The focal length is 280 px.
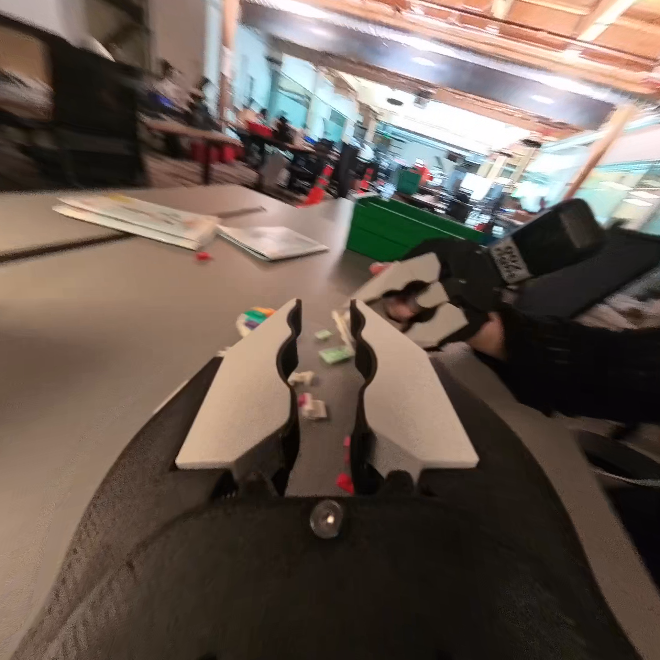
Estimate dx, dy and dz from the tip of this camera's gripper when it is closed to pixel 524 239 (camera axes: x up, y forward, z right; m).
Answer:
(0.058, 0.073, 0.158)

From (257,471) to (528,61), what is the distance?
21.449 ft

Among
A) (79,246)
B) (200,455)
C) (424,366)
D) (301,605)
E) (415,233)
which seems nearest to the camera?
(301,605)

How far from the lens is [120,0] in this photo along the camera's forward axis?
15.366ft

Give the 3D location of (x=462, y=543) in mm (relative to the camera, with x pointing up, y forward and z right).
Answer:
(-36, 47, 23)

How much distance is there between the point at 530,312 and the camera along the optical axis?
3.232 ft

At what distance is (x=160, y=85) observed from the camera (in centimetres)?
389.6

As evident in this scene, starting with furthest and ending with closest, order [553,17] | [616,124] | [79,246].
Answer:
[616,124]
[553,17]
[79,246]

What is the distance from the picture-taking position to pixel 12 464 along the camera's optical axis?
14.0 cm

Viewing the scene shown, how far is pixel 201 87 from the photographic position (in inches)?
175.43

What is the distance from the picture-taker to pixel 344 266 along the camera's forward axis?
1.694ft

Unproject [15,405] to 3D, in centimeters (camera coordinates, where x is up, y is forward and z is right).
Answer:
(-4.4, 16.3, -18.5)

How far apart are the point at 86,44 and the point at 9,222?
3.068m

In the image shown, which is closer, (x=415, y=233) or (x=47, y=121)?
(x=415, y=233)

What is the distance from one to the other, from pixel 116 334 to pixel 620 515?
0.467 meters

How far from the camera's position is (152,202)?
1.610 ft

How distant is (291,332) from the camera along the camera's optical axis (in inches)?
4.17

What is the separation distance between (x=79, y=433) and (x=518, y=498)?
213mm

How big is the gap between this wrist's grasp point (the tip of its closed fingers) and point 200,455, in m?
0.103

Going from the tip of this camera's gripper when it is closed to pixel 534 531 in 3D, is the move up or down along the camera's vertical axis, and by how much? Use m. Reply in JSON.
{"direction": "down", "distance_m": 0.053}

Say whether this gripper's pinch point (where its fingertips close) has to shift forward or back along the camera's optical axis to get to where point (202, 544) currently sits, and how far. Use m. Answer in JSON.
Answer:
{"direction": "back", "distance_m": 0.105}

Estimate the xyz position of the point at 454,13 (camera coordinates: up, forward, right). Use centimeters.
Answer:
(491.4, 429.5, 193.8)

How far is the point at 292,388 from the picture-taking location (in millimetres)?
218

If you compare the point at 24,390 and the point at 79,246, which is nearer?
the point at 24,390

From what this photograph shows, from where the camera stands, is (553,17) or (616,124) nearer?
(553,17)

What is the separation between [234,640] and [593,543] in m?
0.283

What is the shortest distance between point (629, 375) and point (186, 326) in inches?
18.64
